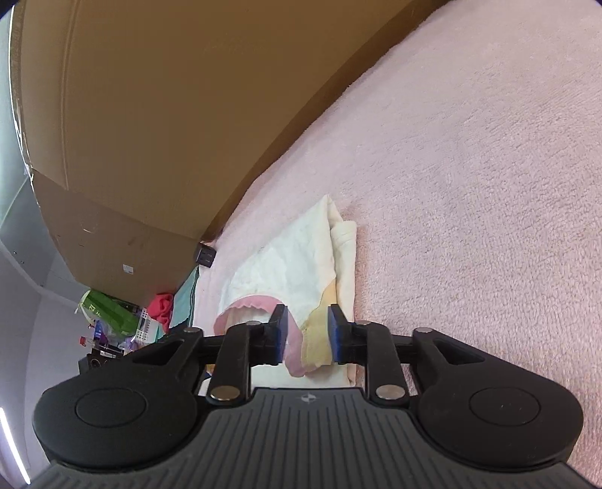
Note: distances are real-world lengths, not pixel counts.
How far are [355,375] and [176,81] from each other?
0.35 metres

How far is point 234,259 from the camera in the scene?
0.45 m

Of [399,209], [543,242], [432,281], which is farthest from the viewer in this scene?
[399,209]

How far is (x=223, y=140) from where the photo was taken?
36.6 centimetres

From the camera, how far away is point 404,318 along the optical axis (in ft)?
0.50

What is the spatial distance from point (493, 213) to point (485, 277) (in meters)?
0.03

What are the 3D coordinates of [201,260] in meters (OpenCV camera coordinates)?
(-0.232, 0.019, 0.574)

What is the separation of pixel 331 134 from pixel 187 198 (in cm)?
31.5

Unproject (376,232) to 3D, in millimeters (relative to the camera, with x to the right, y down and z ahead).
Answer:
(48, -13, 193)

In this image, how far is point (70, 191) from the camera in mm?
437

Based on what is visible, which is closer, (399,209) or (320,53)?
(399,209)

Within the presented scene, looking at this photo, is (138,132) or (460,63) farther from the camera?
(138,132)

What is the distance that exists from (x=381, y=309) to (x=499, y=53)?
0.20 meters

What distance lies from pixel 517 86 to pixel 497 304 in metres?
0.13

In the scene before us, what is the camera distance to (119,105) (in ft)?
0.92

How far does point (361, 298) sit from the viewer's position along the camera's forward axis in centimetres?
18.4

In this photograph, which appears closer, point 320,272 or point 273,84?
point 320,272

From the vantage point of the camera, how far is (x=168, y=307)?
0.99 metres

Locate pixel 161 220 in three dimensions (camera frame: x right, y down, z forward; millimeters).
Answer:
(-319, -66, 548)

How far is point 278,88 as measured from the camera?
0.29 meters

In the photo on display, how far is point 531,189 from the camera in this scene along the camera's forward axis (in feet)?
0.34

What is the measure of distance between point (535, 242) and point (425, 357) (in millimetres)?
82

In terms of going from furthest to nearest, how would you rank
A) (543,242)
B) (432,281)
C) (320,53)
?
(320,53)
(432,281)
(543,242)
